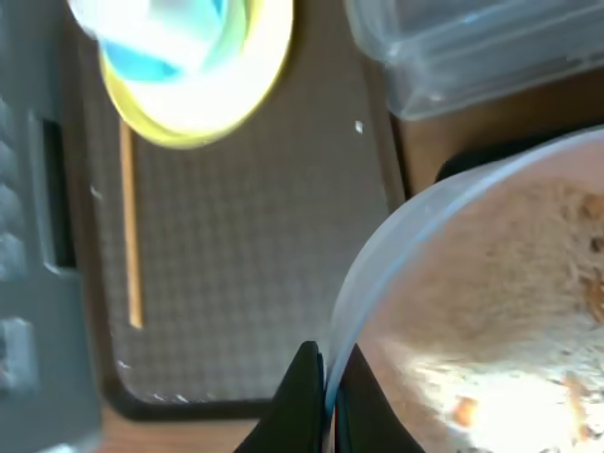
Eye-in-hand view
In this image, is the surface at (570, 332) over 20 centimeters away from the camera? nope
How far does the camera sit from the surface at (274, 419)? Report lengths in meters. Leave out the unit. 0.060
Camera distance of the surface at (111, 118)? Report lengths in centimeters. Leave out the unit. 38.8
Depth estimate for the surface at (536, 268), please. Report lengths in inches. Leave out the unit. 4.4
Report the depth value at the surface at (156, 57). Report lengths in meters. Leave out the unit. 0.307
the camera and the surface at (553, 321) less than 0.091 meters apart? nope
